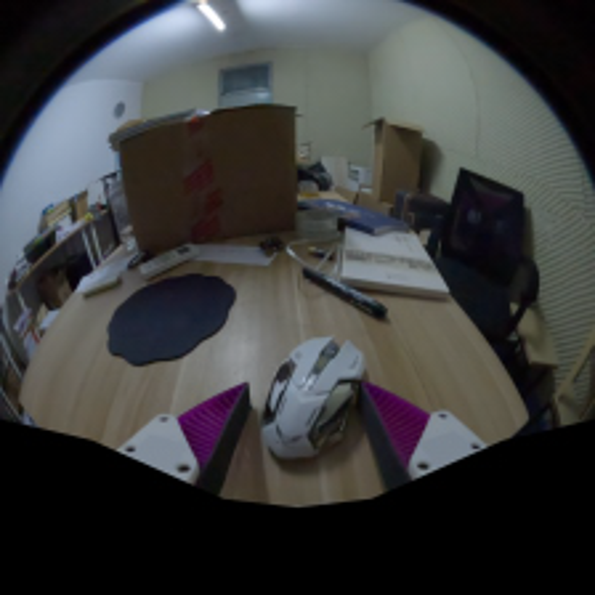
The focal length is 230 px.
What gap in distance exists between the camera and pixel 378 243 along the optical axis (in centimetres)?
44.1

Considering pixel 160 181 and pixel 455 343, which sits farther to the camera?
pixel 160 181

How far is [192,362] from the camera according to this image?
23.0 cm

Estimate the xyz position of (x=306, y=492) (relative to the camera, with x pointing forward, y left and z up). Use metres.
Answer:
(0.124, -0.007, -0.144)

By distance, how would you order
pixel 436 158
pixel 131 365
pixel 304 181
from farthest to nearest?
1. pixel 436 158
2. pixel 304 181
3. pixel 131 365

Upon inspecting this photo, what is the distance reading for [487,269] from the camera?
0.88m

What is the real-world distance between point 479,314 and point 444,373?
770 mm

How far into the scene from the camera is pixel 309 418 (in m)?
0.12

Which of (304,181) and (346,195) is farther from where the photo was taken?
(346,195)

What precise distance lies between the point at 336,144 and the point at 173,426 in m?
3.94

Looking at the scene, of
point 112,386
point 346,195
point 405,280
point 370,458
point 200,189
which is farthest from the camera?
point 346,195

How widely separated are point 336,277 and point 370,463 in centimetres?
27.0

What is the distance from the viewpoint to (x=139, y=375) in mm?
208

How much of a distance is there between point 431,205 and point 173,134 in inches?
68.08

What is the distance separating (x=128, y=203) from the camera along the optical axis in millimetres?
403

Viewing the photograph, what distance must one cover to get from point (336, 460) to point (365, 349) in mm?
127

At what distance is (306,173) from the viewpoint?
1.01 metres

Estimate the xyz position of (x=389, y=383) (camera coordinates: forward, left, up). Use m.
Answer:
(0.203, -0.089, -0.084)

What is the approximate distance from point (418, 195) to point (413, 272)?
156.6 cm

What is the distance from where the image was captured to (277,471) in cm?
14.0

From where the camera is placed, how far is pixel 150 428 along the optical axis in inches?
3.08

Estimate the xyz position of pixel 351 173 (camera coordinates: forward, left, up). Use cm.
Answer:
(297.9, -78.5, 178.6)

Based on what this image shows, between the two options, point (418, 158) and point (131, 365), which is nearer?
point (131, 365)
